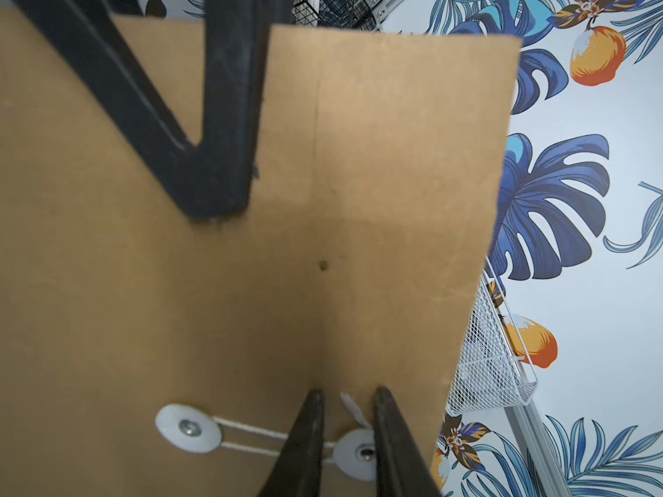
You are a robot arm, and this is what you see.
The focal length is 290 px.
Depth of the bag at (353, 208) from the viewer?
The range from the camera to the bag at (353, 208) is 3.0 inches.

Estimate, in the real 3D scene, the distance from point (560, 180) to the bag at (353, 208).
Going straight from point (560, 180) to the bag at (353, 208) covers 21.2 inches.

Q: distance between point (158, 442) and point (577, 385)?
The distance of point (158, 442) from point (577, 385) is about 22.3 inches.

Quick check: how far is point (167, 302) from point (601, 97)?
Point (167, 302) and point (601, 97) sit about 24.6 inches from each other.

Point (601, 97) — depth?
Point (601, 97) appears at a camera distance of 16.7 inches.

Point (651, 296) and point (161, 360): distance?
A string stretched from point (651, 296) to point (161, 360) would measure 23.1 inches.

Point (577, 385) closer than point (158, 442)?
no

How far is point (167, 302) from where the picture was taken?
From the viewpoint of this photo, point (167, 302) is 3.7 inches away.

